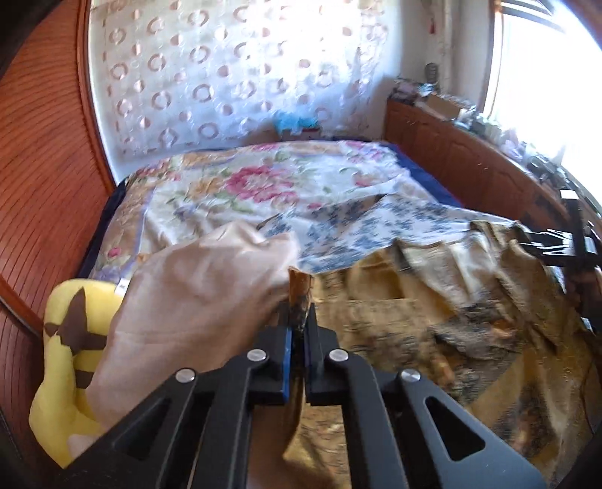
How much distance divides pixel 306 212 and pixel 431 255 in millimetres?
358

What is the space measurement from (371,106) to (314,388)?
2.15m

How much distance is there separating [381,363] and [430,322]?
6.8cm

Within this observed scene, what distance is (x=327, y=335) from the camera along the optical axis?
8.7 centimetres

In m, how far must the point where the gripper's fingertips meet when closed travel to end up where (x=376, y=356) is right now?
0.07

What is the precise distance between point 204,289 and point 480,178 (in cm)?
156.5

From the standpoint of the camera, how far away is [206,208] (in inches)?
28.17

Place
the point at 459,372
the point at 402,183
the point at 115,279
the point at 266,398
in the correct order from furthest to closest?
the point at 402,183 > the point at 115,279 > the point at 459,372 > the point at 266,398

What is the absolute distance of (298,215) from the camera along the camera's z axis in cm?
54.3

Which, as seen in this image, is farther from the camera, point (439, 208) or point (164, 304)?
point (439, 208)

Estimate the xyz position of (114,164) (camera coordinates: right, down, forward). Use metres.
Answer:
(-1.520, -0.696, 1.345)

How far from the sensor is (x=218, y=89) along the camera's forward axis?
1276 millimetres

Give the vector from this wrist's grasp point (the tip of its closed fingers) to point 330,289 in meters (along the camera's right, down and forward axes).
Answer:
(0.025, -0.003, 0.055)

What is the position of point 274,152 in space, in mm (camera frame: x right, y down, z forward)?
(-119, -455, 1016)

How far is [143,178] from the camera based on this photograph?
81.4 centimetres

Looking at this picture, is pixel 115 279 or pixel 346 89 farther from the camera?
pixel 346 89

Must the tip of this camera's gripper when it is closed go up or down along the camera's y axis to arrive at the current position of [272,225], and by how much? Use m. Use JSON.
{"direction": "up", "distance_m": 0.087}

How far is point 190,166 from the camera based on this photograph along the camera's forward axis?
36.11 inches

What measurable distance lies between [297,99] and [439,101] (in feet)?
3.55

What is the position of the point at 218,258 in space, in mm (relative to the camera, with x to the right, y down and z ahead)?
(-62, 7, 171)

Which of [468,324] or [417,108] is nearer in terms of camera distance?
[468,324]

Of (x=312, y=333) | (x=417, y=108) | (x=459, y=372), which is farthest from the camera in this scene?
(x=417, y=108)

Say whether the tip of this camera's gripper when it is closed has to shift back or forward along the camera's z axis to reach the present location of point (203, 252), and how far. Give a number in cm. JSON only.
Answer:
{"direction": "forward", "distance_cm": 4.6}

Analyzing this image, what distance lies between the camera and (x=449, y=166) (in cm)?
129.0

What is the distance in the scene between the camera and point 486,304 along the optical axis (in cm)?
18.5

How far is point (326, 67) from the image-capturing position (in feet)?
4.40

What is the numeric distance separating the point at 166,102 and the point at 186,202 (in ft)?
3.76
